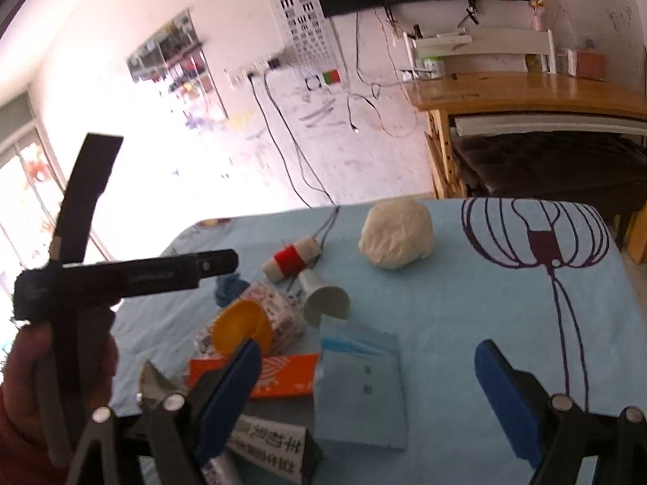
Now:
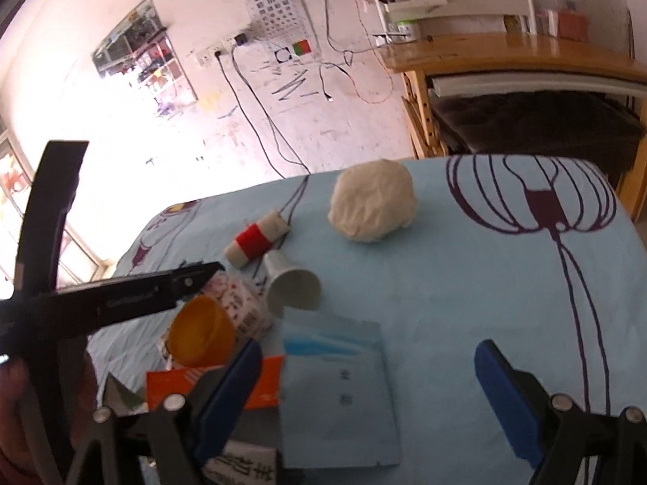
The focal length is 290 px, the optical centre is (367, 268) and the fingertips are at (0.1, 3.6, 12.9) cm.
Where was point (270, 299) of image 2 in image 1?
[305, 309]
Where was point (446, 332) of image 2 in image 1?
[451, 345]
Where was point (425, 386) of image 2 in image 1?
[431, 386]
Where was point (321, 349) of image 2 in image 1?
[350, 348]
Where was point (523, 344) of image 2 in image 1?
[514, 356]
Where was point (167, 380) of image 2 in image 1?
[206, 368]
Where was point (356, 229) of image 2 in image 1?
[381, 257]
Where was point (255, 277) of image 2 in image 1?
[289, 290]
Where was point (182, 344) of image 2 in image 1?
[224, 340]
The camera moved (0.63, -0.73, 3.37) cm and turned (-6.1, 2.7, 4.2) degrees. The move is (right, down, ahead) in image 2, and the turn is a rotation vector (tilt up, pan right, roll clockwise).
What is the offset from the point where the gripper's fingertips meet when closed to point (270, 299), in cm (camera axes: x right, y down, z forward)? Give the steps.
In image 1: (305, 309)
Lens distortion: too large to triangulate
Depth ≈ 15.6 cm
Right of the camera ≈ -5.5 cm
Down from the camera ≈ 1.7 cm
Offset = (right, down, depth) - fingertips = (-5.5, 1.7, 15.6) - (0.1, 3.6, 12.9) = (-5.6, -1.9, 2.7) cm
Between the fingers? no
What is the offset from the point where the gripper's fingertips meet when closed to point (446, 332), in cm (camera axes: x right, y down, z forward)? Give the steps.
In image 1: (451, 345)
Lens distortion: small
With the camera's turn undone = (451, 345) rotated by (6.1, -2.7, -4.2) degrees = (439, 306)
Disparity in y = 306 - 332 = -26 px
Pixels from centre = 306 - 268 = 38 px
Depth = (focal length * move down - pixels from centre * move ahead) / disparity = (290 * (-0.73) - 38 * 3.37) / (-26) = (-211.7 - 128.06) / (-26) = -339.76 / (-26) = 13.1 cm
Right of the camera ≈ 3.7 cm
Down from the camera ≈ 3.0 cm
Offset = (right, down, depth) - fingertips = (3.7, 3.0, 13.1) - (0.1, 3.6, 12.9) = (3.6, -0.6, 0.2) cm
Between the fingers? maybe
